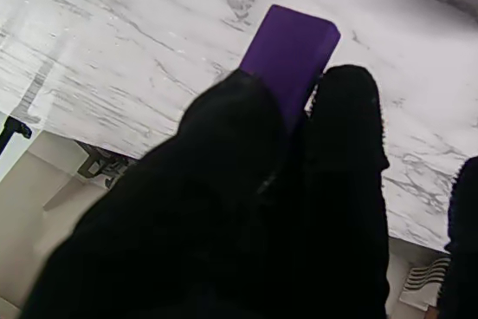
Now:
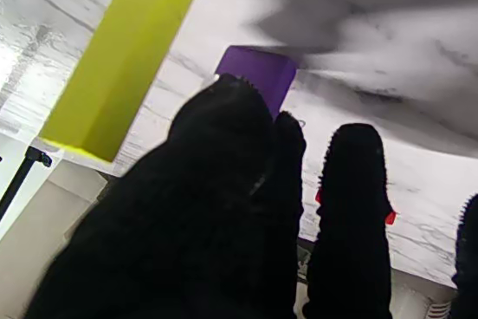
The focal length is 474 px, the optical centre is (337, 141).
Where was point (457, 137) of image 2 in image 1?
[441, 8]
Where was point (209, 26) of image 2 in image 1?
out of view
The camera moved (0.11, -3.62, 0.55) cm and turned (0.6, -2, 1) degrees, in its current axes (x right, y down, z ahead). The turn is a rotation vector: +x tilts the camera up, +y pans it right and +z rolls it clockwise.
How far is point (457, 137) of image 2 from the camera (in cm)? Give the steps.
Same point in image 1: (441, 8)
Lens distortion: small
With the camera's turn undone = (441, 8) rotated by (-0.6, 2, -1) degrees = (456, 10)
Shift in y = 10 - 137 = -127 px
Pixels from centre = 10 - 141 = -131 px
Depth = (focal length * move down - pixels from centre * move ahead) / shift = (474 * (-3.62) - (-131) * 0.55) / (-127) = (-1715.88 - (-72.05)) / (-127) = -1643.83 / (-127) = 12.9 cm
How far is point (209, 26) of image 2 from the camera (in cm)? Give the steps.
Same point in image 1: out of view, so can't triangulate
Estimated depth: about 12.0 cm
